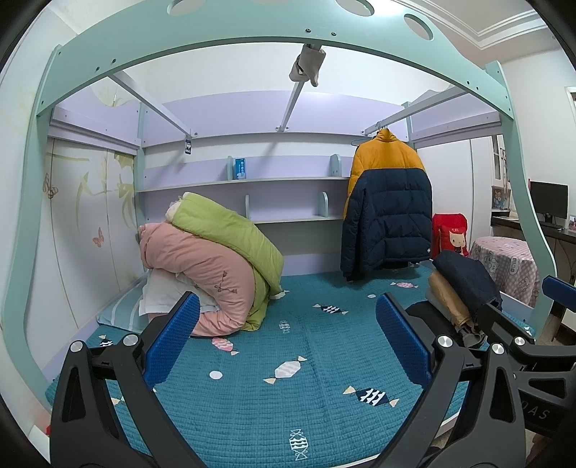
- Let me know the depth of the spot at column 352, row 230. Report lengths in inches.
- Roughly 42.8 inches from the viewpoint.
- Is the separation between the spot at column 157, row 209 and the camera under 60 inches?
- yes
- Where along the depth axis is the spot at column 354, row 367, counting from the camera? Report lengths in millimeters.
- 602 millimeters or so.
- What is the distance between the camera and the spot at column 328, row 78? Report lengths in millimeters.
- Depth: 1212 millimeters.
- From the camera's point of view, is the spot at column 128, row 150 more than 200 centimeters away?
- no
